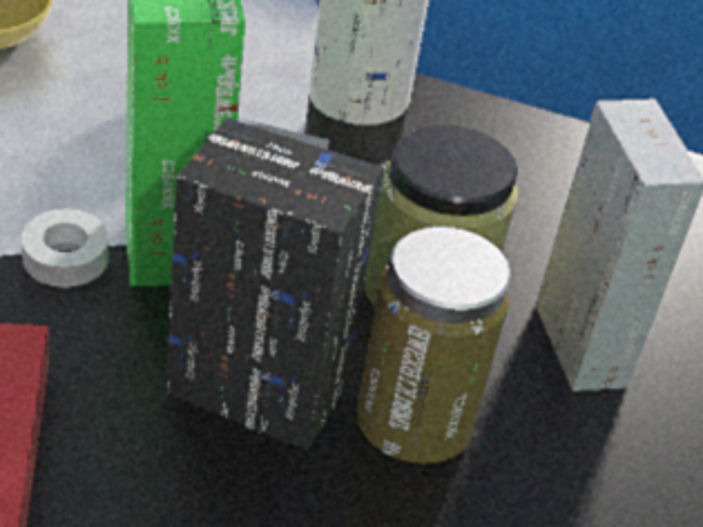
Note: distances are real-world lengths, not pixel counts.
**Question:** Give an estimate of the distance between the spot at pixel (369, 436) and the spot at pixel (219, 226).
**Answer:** approximately 17.7 cm

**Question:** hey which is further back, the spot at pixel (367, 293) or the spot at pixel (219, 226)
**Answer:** the spot at pixel (367, 293)

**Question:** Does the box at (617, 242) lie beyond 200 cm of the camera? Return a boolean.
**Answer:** false

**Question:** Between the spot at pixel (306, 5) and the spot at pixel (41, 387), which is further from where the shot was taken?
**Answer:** the spot at pixel (306, 5)

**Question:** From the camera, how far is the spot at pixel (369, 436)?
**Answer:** approximately 83.3 cm

